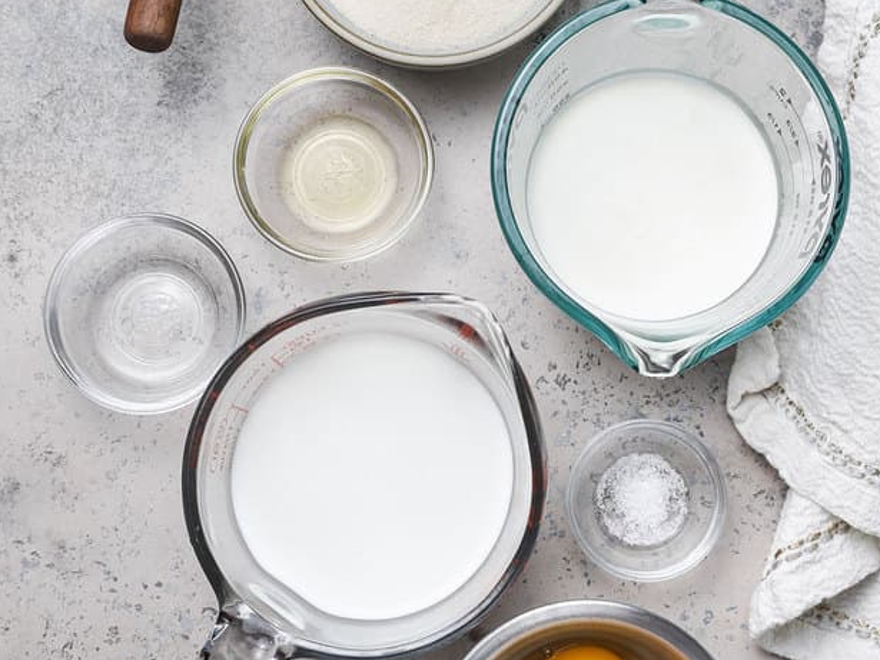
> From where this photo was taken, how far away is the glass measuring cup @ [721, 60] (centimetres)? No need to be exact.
The depth is 64 cm.
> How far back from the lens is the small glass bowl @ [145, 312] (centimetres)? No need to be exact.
It's about 69 cm away.
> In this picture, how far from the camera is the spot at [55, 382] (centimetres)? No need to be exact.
The spot at [55, 382] sits about 69 cm away.
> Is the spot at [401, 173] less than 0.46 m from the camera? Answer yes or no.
no
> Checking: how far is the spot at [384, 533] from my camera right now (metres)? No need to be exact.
Depth: 0.62 m.
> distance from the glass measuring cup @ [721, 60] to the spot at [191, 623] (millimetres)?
Close to 297 mm.
